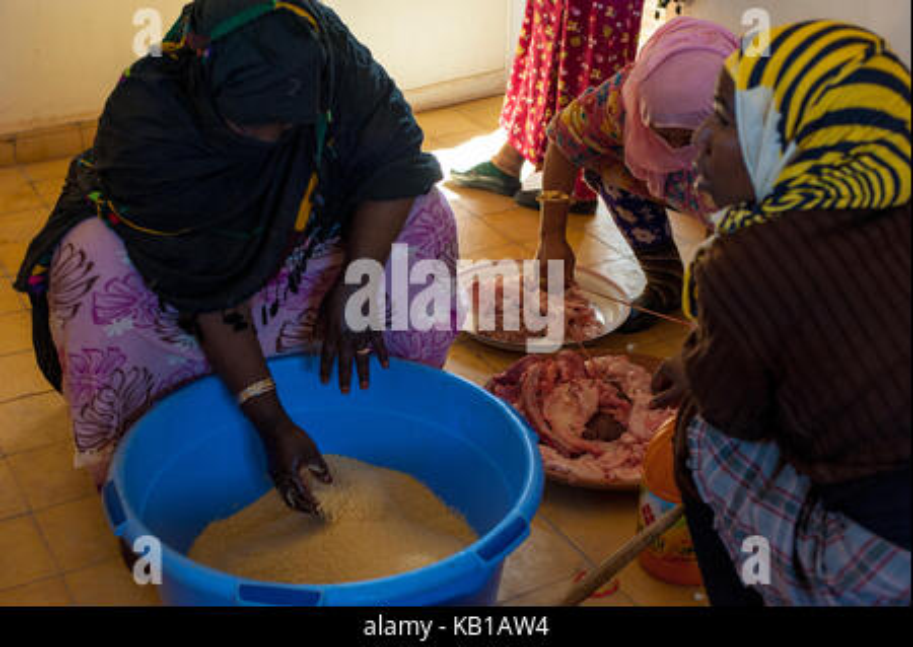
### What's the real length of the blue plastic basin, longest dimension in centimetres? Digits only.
79

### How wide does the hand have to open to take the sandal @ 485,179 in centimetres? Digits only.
8

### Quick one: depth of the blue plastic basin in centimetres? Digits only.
308

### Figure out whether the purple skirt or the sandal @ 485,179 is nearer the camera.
purple skirt

